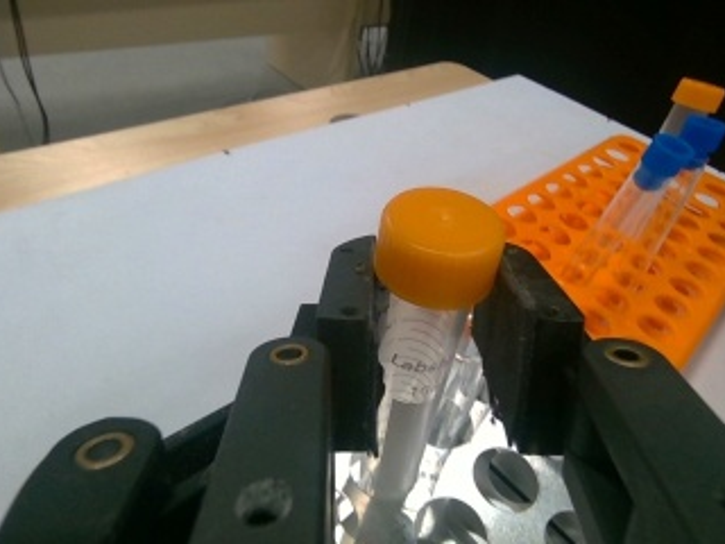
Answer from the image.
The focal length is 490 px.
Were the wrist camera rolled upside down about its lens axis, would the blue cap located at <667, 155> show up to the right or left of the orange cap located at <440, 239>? left
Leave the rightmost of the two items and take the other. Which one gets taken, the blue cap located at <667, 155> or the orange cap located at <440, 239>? the orange cap
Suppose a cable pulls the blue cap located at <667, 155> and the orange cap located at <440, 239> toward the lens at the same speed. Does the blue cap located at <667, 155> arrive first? no
